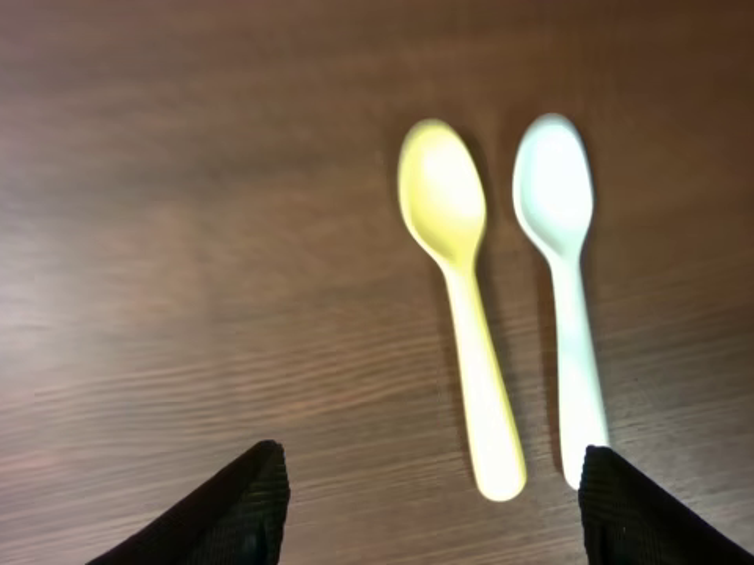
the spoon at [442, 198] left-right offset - 0.3 centimetres to the right
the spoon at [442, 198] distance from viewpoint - 20.4 centimetres
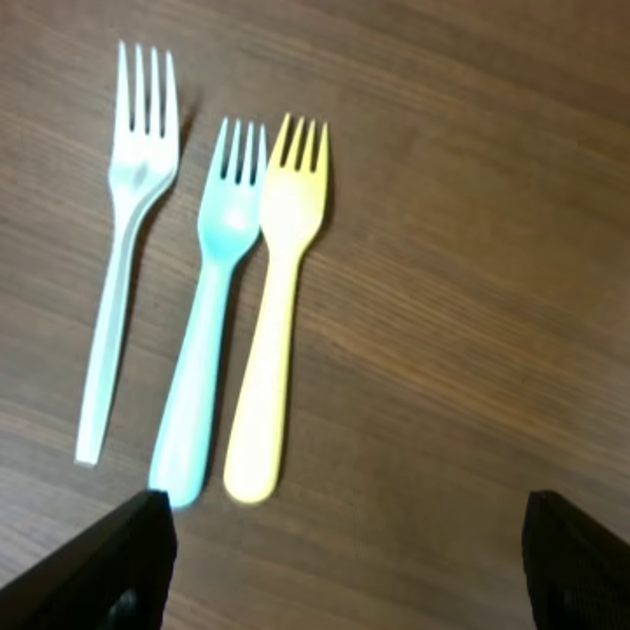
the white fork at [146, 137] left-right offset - 8.5 centimetres to the left
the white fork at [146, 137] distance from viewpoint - 23.1 centimetres
